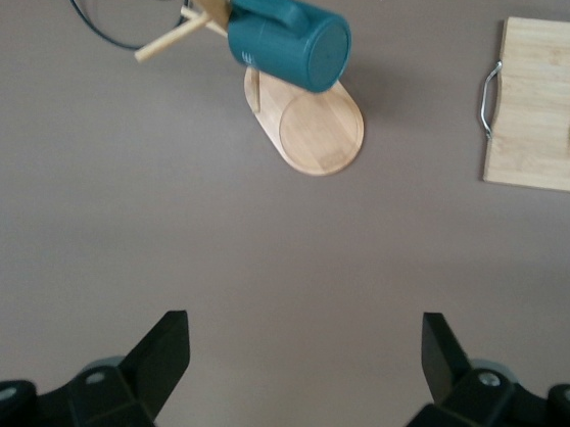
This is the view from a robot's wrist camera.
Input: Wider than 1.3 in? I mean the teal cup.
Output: yes
